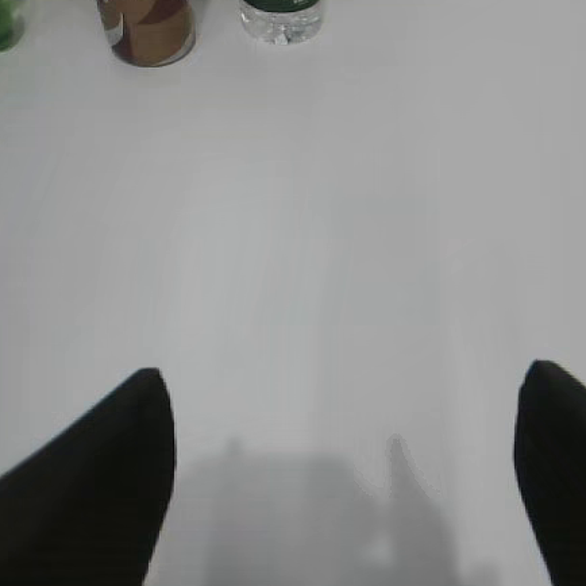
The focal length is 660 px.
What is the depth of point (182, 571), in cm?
21.3
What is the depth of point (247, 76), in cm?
36.1
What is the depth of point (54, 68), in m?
0.360
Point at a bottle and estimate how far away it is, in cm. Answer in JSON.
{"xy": [280, 10], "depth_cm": 35.4}
